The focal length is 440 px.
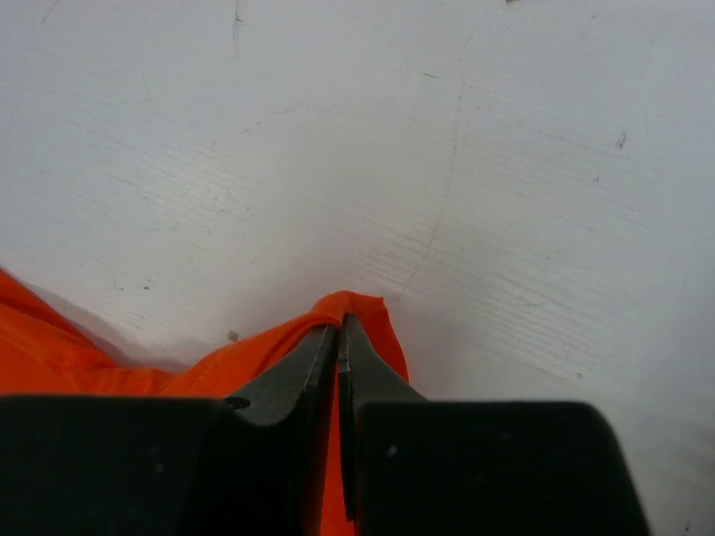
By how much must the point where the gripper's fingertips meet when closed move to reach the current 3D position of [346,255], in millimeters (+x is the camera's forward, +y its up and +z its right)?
(58, 26, 1)

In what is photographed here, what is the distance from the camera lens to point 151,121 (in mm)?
229

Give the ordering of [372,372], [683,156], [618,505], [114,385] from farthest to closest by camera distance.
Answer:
[114,385] > [683,156] > [372,372] > [618,505]

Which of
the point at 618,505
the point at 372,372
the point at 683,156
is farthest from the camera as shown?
the point at 683,156

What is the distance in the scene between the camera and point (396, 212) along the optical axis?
203mm

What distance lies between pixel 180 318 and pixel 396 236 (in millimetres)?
118

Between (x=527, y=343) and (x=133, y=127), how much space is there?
226 millimetres

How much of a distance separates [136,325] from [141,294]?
1.7 centimetres

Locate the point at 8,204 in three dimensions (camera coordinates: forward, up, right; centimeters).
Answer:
(24.7, 4.0, -19.9)

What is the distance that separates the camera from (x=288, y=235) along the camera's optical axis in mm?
213

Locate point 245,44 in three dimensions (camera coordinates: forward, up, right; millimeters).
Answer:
(219, 116, -57)

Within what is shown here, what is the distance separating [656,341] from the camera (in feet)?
0.59

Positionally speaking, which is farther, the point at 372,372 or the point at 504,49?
the point at 504,49

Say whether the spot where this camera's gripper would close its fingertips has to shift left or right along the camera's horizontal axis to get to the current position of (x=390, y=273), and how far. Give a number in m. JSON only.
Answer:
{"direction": "right", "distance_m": 0.021}

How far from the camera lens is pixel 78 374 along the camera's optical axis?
0.23 meters

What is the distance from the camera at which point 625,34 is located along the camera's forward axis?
18.5 centimetres

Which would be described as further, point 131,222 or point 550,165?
point 131,222

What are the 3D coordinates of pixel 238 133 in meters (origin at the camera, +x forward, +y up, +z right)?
(0.219, 0.071, -0.060)

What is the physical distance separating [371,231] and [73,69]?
7.54 inches

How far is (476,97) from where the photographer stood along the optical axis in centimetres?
19.7

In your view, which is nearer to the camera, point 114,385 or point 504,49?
point 504,49

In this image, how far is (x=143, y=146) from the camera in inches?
9.05

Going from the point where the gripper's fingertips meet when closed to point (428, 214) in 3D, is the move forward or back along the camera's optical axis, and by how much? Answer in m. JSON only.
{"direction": "forward", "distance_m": 0.051}

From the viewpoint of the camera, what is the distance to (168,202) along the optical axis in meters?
0.23

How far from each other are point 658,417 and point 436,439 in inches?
7.77

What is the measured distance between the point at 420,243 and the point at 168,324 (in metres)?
0.14

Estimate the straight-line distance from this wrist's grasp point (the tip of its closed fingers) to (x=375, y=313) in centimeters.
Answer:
5.4
